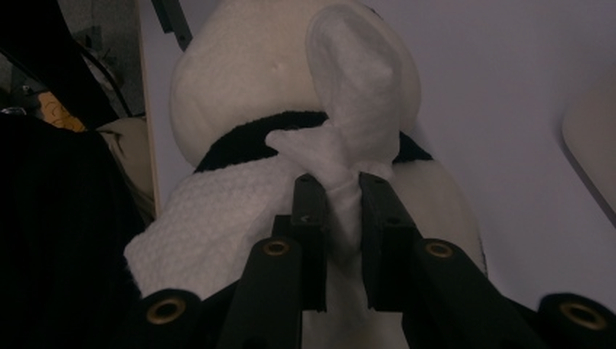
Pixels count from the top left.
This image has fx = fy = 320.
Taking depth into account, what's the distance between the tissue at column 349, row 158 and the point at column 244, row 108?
7.0 cm.
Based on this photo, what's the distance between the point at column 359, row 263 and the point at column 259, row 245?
3.6 cm.
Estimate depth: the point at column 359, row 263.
9.4 cm.
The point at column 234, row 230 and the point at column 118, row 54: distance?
139.6 cm.
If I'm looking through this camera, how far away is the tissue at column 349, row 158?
11.4 cm.
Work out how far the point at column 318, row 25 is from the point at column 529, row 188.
19.5 cm.
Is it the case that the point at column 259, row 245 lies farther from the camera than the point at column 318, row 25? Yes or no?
No.
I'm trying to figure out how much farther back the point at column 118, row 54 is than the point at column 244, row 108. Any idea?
104.9 cm.
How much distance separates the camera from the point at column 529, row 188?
22.0 cm.
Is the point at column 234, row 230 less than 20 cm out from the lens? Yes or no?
Yes.
